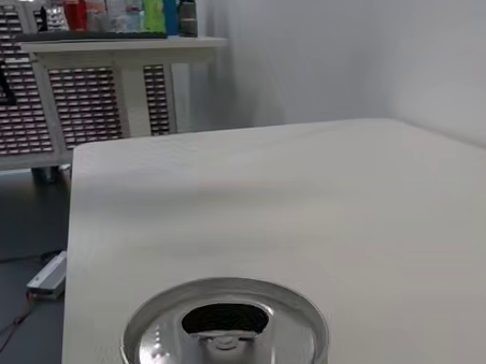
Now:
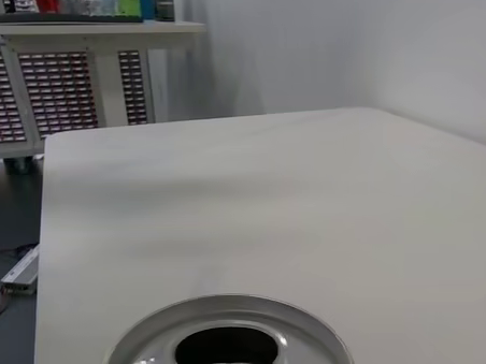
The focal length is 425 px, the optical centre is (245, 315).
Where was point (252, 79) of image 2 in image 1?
[271, 91]
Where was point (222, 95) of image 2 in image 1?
[242, 106]
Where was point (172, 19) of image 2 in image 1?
[195, 35]
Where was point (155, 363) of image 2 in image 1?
[165, 329]
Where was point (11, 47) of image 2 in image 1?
[42, 64]
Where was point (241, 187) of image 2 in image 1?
[256, 194]
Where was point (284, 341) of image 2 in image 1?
[272, 313]
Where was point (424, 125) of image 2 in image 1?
[438, 134]
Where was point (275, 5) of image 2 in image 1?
[295, 20]
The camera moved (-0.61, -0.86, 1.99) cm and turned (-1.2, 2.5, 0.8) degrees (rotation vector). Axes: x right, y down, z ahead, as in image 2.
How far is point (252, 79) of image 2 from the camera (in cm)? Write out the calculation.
In image 1: (271, 91)
Lens distortion: small
Corrected for the turn = (271, 91) rotated by (1.2, -2.5, -0.8) degrees = (249, 80)
Parallax in x = 249 − 252 = -3 px, too small to triangulate
Estimated depth ≈ 134.3 cm
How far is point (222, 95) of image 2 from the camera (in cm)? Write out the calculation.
In image 1: (242, 106)
Lens distortion: small
Corrected for the turn = (242, 106) rotated by (1.2, -2.5, -0.8) degrees = (220, 95)
Parallax in x = 220 − 222 = -2 px, too small to triangulate
Estimated depth ≈ 163.3 cm
